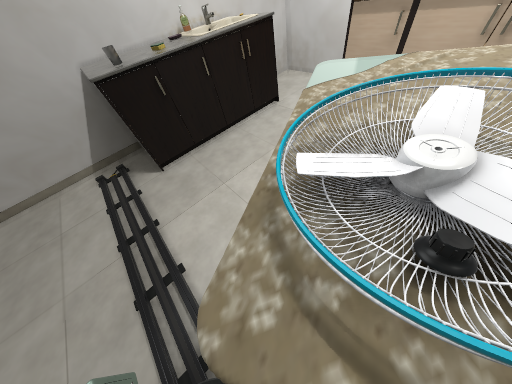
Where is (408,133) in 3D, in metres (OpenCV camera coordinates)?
(0.321, -0.123, 0.379)

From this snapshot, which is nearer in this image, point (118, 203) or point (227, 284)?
point (227, 284)

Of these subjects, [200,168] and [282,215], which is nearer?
[282,215]

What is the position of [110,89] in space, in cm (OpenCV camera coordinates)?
(-96.9, -68.3, 119.9)

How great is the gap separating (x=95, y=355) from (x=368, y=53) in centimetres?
275.4

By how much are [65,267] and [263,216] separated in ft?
5.411

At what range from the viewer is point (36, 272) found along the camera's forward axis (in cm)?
123.0

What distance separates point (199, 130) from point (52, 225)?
146.8cm

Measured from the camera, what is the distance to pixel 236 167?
1.567 m

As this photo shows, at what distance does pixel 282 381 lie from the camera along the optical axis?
0.181m

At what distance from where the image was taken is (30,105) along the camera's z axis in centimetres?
143.2

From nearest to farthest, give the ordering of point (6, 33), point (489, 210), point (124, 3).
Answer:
point (489, 210) < point (6, 33) < point (124, 3)

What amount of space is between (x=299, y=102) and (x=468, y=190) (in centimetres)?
44.5

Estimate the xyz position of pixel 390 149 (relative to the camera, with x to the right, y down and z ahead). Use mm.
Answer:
(268, -85, 359)

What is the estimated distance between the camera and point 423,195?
263 mm

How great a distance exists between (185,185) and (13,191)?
1.568 m

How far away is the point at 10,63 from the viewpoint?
1.283 m

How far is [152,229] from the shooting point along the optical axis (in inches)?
49.09

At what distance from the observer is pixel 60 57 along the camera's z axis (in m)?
1.410

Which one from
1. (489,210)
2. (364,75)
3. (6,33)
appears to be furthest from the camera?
(6,33)

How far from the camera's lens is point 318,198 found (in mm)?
314

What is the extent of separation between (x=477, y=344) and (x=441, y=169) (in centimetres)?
18.8

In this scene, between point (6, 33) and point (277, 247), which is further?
point (6, 33)
